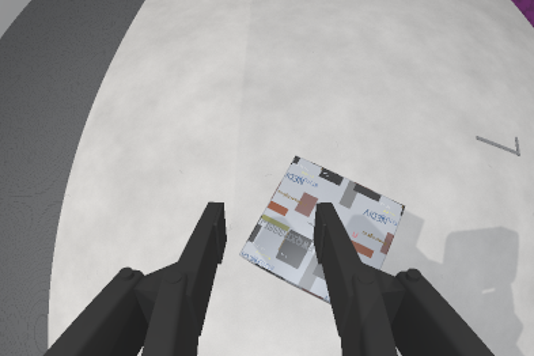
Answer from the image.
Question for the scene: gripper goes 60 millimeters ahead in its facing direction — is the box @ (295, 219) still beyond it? no
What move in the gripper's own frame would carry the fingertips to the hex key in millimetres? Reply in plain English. 242 millimeters right, 13 millimeters up and 114 millimeters forward, gripper frame.
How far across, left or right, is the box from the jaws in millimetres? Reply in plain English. 14 millimeters right or so.
